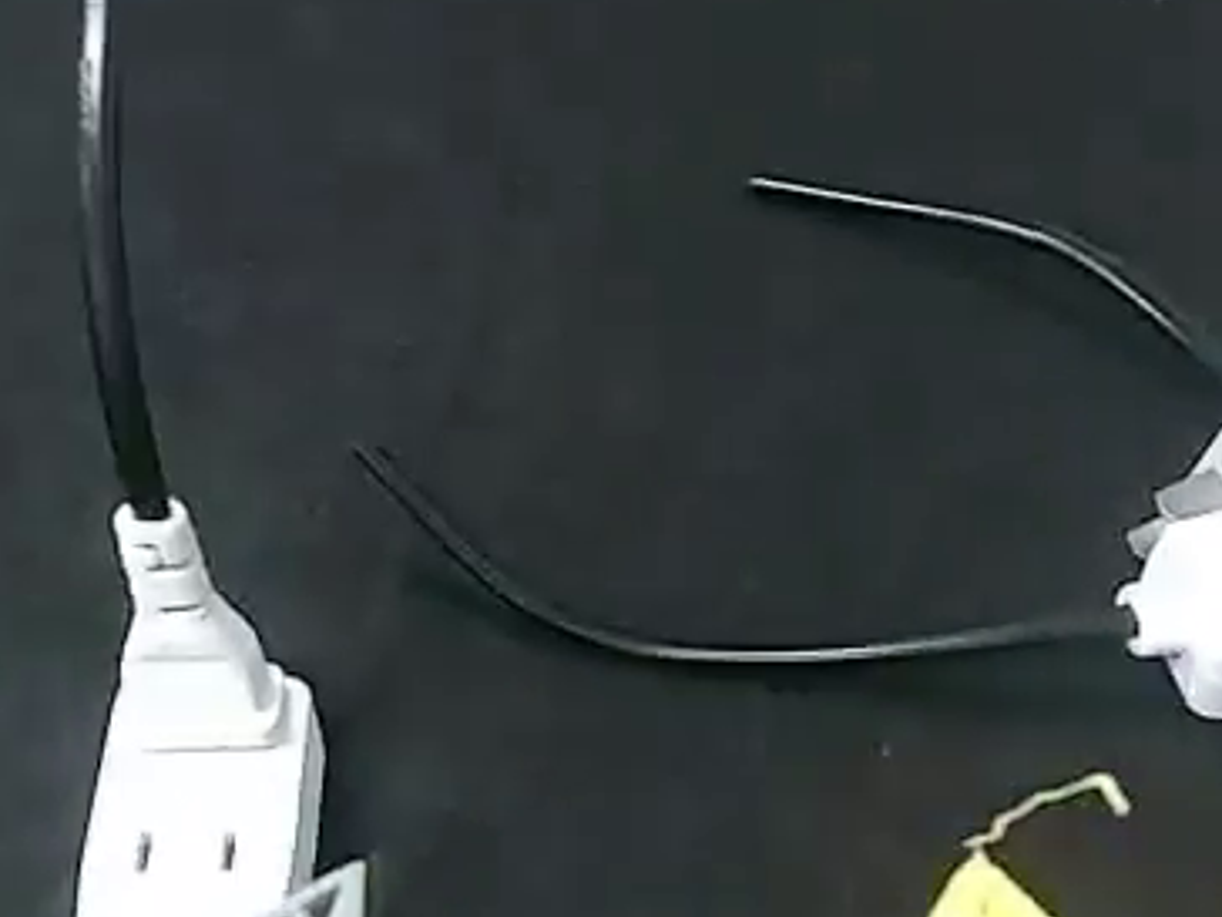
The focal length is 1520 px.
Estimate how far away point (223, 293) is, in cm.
29.8
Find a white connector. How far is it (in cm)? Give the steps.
Position in the image: (203, 831)
Opposite edges: (104, 753), (321, 776)
Size in pixels = sqrt((321 - 104)**2 + (776 - 753)**2) = 218 px
Actual size ~ 3.1 cm
Depth = focal length * actual size / size in pixels = 1520 * 3.1 / 218 = 21.6 cm
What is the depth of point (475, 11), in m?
0.346
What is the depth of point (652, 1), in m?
0.343
